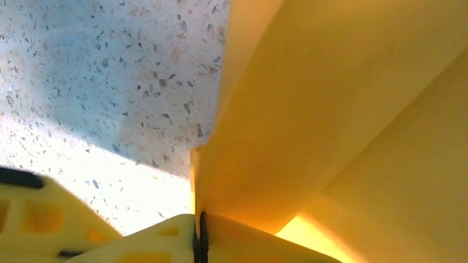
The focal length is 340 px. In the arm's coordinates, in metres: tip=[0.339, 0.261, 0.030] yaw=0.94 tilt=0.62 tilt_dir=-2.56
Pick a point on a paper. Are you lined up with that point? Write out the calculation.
Paper: at (322, 69)
Spot straight below the gripper: (224, 208)
Offset right in the picture ≈ 0.025 m
Offset up in the picture ≈ 0.044 m
Picture right, in the arm's axes = (cos(yaw), sin(yaw)) = (cos(0.94), sin(0.94)) = (0.590, 0.808)
Picture up, in the arm's axes = (-sin(yaw), cos(yaw)) = (-0.808, 0.590)
Move = offset right × picture right + offset up × picture up = 0.025 × (0.590, 0.808) + 0.044 × (-0.808, 0.590) = (-0.021, 0.046) m
Target = tip + move = (0.339, 0.261) + (-0.021, 0.046) = (0.318, 0.307) m
Distance to move = √((-0.021)² + 0.046²) = 0.051 m
Lined up (within 0.02 m)? 0.051 ≥ 0.02, so no
